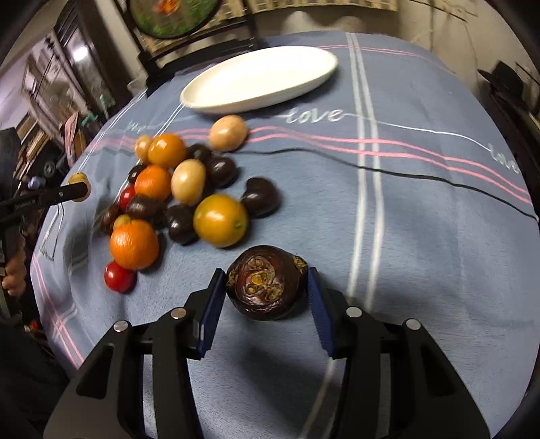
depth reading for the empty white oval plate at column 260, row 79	29.3 centimetres
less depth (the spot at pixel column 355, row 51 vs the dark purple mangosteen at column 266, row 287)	the dark purple mangosteen at column 266, row 287
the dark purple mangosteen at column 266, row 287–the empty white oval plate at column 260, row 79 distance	33.4 centimetres
